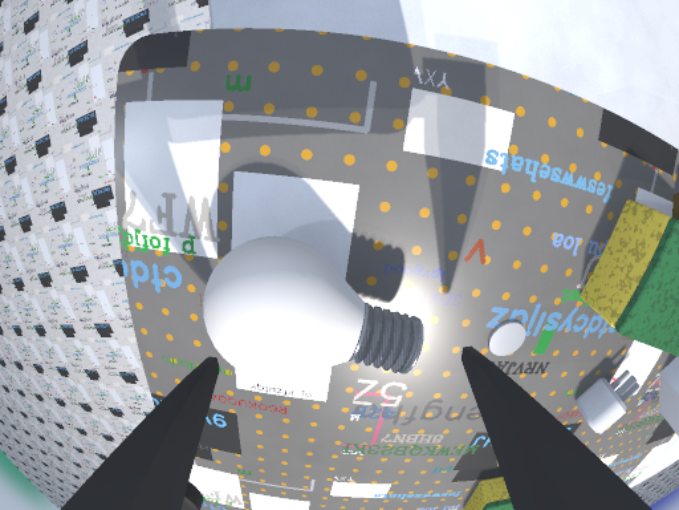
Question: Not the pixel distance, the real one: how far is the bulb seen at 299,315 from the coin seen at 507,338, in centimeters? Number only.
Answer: 12.6

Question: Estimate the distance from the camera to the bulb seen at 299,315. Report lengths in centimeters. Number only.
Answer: 10.7

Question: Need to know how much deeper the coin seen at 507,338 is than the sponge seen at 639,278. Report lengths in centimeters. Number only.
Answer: 5.0

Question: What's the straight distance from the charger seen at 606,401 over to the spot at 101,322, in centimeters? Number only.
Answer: 149.0

